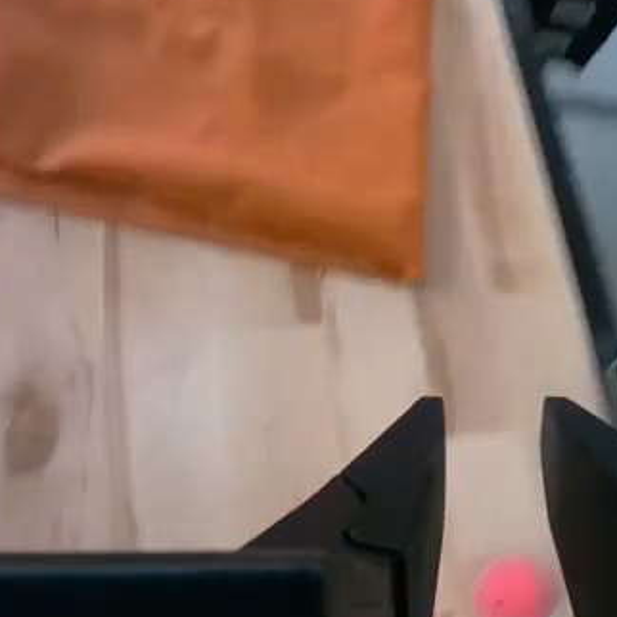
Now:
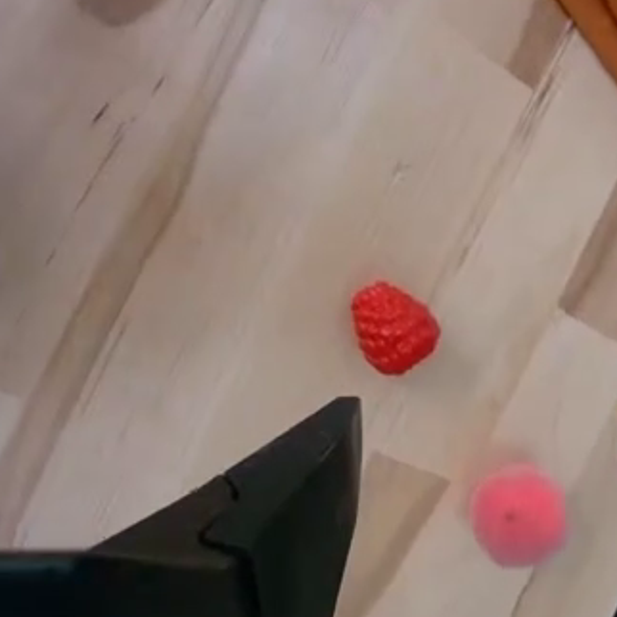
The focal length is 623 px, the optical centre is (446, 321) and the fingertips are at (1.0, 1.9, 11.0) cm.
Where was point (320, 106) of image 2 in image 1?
[194, 426]
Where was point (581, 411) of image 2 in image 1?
[510, 497]
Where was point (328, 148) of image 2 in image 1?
[215, 446]
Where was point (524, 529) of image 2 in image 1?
[515, 607]
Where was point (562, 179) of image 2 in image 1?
[380, 357]
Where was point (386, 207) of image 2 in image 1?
[274, 454]
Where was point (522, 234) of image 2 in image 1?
[379, 408]
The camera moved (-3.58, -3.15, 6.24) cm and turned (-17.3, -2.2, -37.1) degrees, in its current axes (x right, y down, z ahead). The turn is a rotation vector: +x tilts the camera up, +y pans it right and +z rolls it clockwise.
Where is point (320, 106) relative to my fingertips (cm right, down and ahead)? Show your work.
Same point in image 1: (194, 426)
Lens distortion: small
With the camera's turn undone = (194, 426) rotated by (17.3, 2.2, 37.1) degrees = (260, 80)
Parallax in x = 260 - 320 = -60 px
Pixels from centre = 260 - 446 = -186 px
Depth = (focal length * move right - pixels from centre * move ahead) / parallax = (623 * (-3.58) - (-186) * 6.24) / (-60) = (-2230.34 - (-1160.64)) / (-60) = -1069.7 / (-60) = 17.8 cm
Right of the camera = (x - centre x) * depth / focal length = (320 - 446) * 17.8 / 623 = -3.6 cm
Down from the camera = (y - centre y) * depth / focal length = (106 - 321) * 17.8 / 623 = -6.1 cm
Offset = (right, down, depth) - fingertips = (-3.6, -6.1, 17.8) - (1.0, 1.9, 11.0) = (-4.6, -8.0, 6.8) cm
Between the fingers? no
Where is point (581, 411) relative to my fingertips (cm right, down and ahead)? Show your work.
Same point in image 1: (510, 497)
Lens distortion: small
With the camera's turn undone = (510, 497) rotated by (17.3, 2.2, 37.1) degrees = (473, 327)
Parallax in x = 473 - 581 = -108 px
Pixels from centre = 473 - 446 = 27 px
Depth = (focal length * move right - pixels from centre * move ahead) / parallax = (623 * (-3.58) - 27 * 6.24) / (-108) = (-2230.34 - 168.48) / (-108) = -2398.82 / (-108) = 22.2 cm
Right of the camera = (x - centre x) * depth / focal length = (581 - 446) * 22.2 / 623 = 4.8 cm
Down from the camera = (y - centre y) * depth / focal length = (411 - 321) * 22.2 / 623 = 3.2 cm
Offset = (right, down, depth) - fingertips = (4.8, 3.2, 22.2) - (1.0, 1.9, 11.0) = (3.8, 1.3, 11.2) cm
Between the fingers? no
